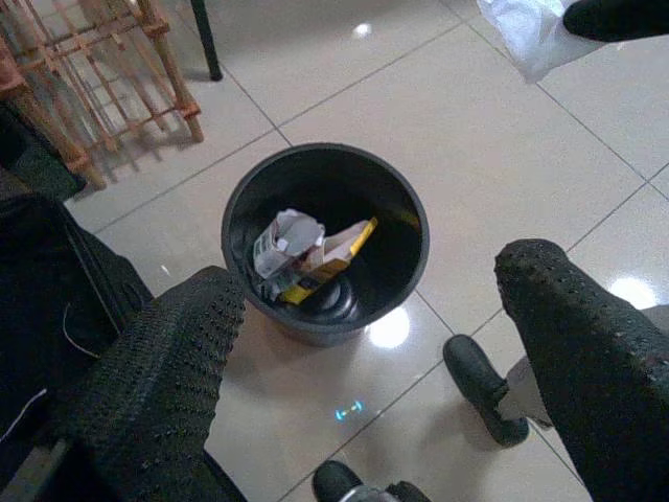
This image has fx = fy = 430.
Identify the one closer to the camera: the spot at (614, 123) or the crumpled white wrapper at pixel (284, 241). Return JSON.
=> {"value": "crumpled white wrapper at pixel (284, 241)"}
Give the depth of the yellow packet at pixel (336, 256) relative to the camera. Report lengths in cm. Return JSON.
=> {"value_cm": 58}
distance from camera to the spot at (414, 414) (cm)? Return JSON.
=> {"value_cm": 66}
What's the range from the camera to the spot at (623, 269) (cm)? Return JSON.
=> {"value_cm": 76}
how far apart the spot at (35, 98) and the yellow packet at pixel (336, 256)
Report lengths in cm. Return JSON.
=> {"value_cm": 46}
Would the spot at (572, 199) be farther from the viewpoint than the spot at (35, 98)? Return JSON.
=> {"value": true}
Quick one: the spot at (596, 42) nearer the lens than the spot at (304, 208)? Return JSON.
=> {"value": true}
